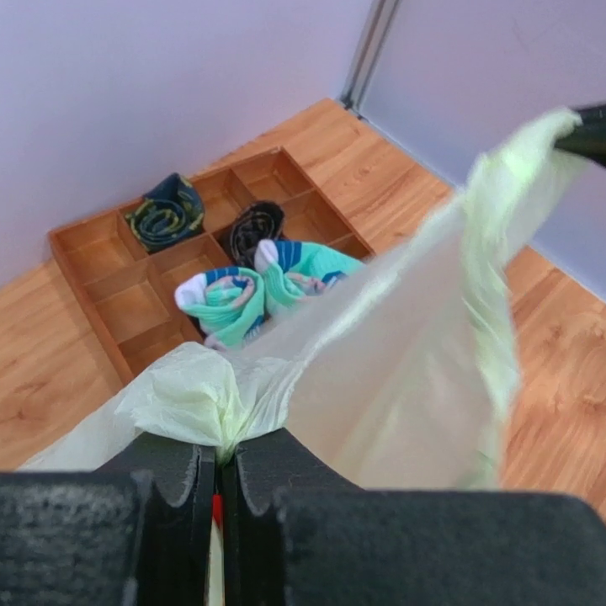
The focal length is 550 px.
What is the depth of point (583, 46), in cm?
66.2
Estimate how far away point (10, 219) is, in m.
0.595
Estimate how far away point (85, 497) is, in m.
0.033
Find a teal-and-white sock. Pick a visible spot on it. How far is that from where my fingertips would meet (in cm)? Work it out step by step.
Where the fingertips would meet: at (219, 378), depth ≈ 14.9 cm
Teal-and-white sock: at (220, 295), depth ≈ 58.7 cm
Ahead = object depth - fingertip depth = 58.7 - 14.9 = 43.8 cm
Right of the fingertips ≈ -0.2 cm
Down from the fingertips ≈ -3.2 cm
Distance = √(ahead² + right² + down²) = √(43.8² + (-0.2)² + (-3.2)²) = 43.9 cm
